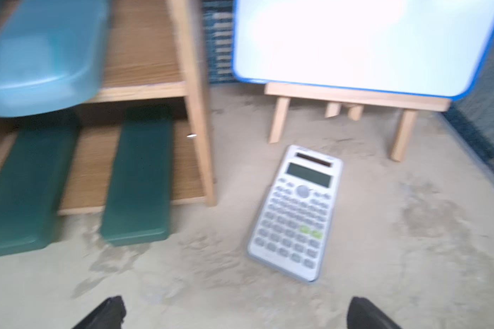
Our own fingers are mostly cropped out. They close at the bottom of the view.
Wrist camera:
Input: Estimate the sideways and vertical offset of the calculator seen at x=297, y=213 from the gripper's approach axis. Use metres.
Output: right: 0.07 m, down: 0.08 m
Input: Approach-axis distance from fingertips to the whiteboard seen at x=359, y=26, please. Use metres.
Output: 0.27 m
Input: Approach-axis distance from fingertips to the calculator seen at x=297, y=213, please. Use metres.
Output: 0.18 m
